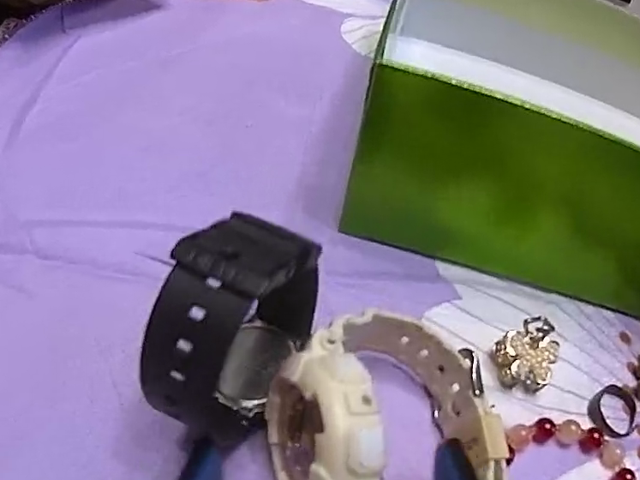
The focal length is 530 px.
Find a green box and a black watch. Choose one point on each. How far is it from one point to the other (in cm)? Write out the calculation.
Green box: at (541, 137), depth ≈ 14.4 cm
Black watch: at (208, 362), depth ≈ 10.0 cm
Difference across the image ≈ 10.8 cm
Depth difference = 14.4 − 10.0 = 4.4 cm
Total distance = √(difference across the image² + depth difference²) = √(10.8² + 4.4²) = 11.7 cm
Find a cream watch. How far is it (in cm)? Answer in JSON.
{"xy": [327, 454], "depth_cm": 10.9}
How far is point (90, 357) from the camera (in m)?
0.15
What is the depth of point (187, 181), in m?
0.20
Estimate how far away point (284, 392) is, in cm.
13.2
